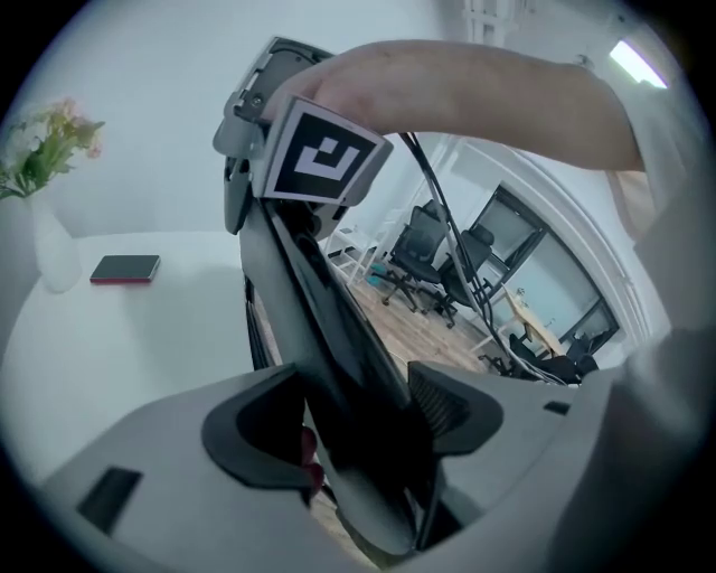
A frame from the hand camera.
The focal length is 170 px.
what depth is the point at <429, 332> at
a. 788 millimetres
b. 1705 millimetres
b
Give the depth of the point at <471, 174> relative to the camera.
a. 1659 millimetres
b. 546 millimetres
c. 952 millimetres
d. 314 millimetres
a
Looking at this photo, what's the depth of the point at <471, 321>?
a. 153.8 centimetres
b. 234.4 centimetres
b
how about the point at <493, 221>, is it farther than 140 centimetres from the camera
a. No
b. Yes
b
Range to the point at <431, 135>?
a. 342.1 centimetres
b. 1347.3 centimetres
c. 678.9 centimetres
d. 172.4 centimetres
d
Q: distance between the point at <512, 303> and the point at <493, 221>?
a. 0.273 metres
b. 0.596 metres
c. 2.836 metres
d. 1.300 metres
d
